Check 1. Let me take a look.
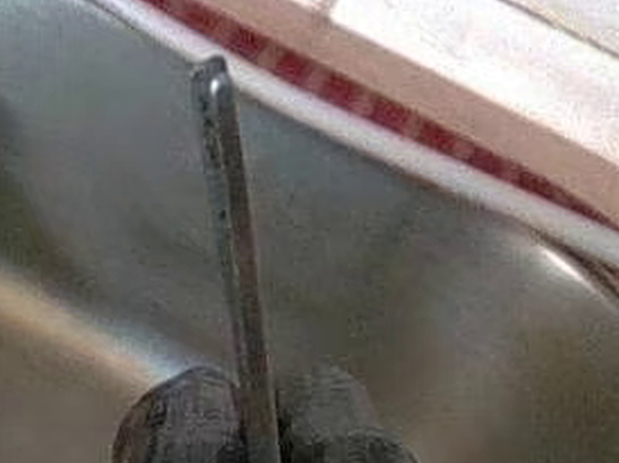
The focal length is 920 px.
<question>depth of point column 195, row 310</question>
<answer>0.356 m</answer>
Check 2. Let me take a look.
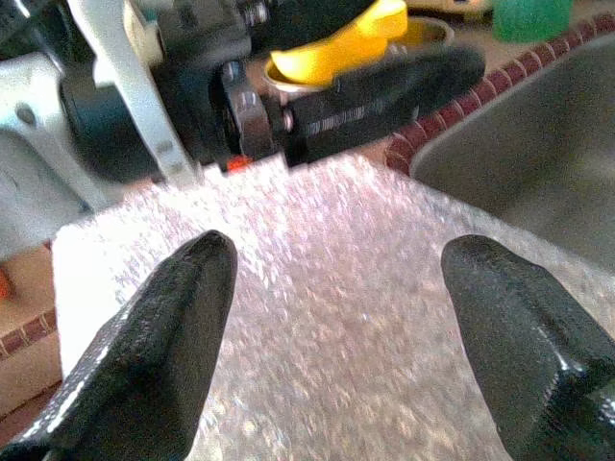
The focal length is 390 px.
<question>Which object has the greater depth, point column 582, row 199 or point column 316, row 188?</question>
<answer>point column 582, row 199</answer>
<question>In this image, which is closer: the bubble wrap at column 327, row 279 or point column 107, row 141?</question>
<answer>point column 107, row 141</answer>
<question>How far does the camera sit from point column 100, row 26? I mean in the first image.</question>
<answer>0.324 m</answer>
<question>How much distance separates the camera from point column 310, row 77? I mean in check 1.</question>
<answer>0.338 m</answer>
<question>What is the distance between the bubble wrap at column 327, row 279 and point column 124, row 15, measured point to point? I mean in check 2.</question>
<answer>0.113 m</answer>
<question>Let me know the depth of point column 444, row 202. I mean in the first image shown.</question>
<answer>0.320 m</answer>
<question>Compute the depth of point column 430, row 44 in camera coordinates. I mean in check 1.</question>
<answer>0.400 m</answer>
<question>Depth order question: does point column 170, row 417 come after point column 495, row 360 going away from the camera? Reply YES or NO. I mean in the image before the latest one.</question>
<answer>NO</answer>
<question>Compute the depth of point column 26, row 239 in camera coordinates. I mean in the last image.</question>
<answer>0.125 m</answer>
